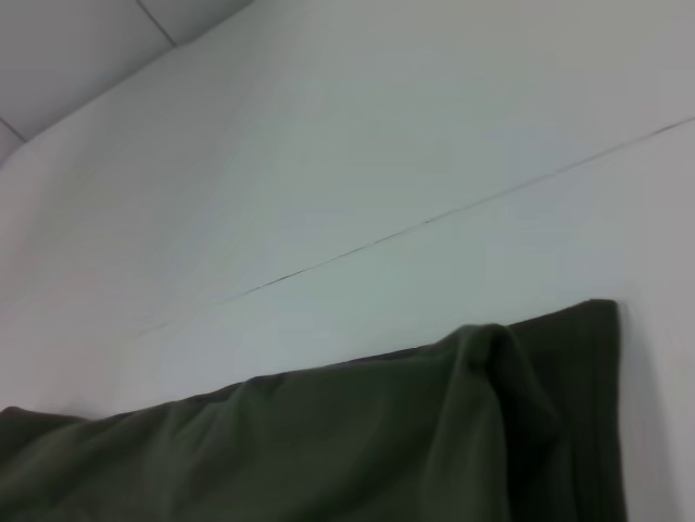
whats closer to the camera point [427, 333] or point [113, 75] point [427, 333]
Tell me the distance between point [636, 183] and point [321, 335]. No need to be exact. ~7 in
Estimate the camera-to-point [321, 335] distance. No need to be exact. ~15 in
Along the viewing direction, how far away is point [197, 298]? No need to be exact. ~19 in
